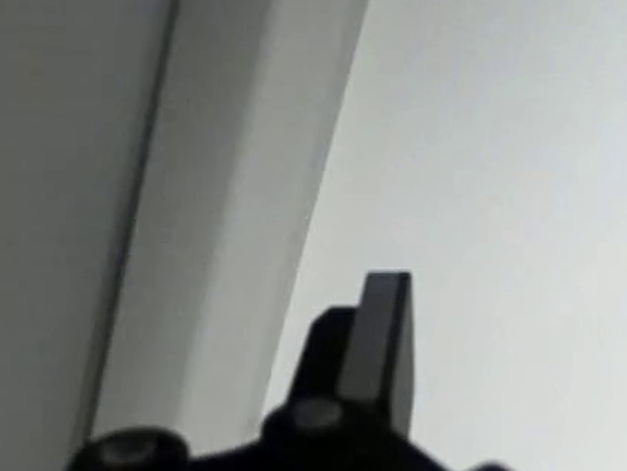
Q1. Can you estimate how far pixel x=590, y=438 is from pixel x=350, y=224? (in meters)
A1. Taking depth into account, pixel x=350, y=224 and pixel x=590, y=438 are 0.129 metres apart.

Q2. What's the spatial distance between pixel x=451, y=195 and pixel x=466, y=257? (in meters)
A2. The real-world distance between pixel x=451, y=195 and pixel x=466, y=257 is approximately 0.025 metres.

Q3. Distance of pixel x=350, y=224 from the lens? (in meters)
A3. The camera sees pixel x=350, y=224 at a depth of 0.383 metres.

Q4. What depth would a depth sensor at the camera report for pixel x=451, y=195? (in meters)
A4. The distance between the lens and pixel x=451, y=195 is 0.372 metres.

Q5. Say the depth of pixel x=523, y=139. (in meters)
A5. Pixel x=523, y=139 lies at roughly 0.360 metres from the camera.

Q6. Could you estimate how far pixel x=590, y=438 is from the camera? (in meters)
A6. Pixel x=590, y=438 is at a depth of 0.402 metres.

